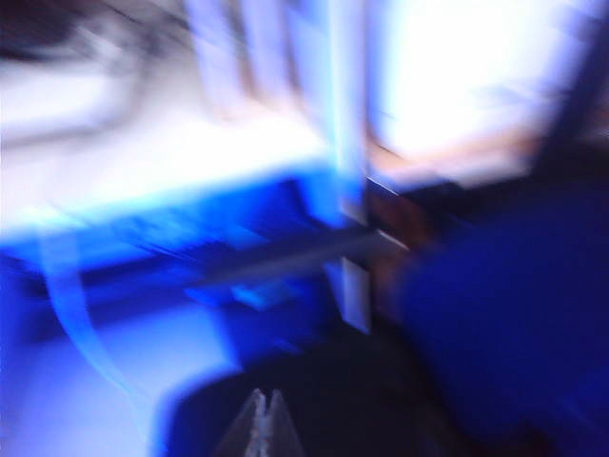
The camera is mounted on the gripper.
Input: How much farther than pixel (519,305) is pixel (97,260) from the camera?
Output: Approximately 89.1 centimetres.
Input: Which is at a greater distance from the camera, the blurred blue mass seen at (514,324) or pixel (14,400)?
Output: Pixel (14,400).
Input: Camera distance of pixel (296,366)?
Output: Approximately 61.5 centimetres.
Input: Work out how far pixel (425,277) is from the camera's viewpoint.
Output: Approximately 48.9 centimetres.
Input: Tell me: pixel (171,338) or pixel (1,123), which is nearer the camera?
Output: Pixel (1,123).
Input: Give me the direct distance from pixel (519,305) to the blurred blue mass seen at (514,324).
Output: Approximately 2.1 centimetres.
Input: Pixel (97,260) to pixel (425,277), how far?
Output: Approximately 110.0 centimetres.
